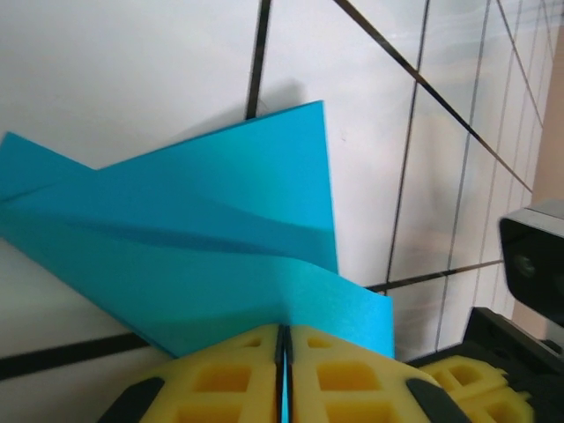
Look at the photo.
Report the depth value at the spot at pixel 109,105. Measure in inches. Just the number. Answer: 2.5
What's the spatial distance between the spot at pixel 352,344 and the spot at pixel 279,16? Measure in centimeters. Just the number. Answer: 8.5
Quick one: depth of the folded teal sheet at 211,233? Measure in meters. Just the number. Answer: 0.082
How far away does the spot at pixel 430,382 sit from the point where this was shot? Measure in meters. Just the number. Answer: 0.063
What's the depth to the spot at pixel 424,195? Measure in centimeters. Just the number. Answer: 18.9
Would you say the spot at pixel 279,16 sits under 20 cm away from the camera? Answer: yes
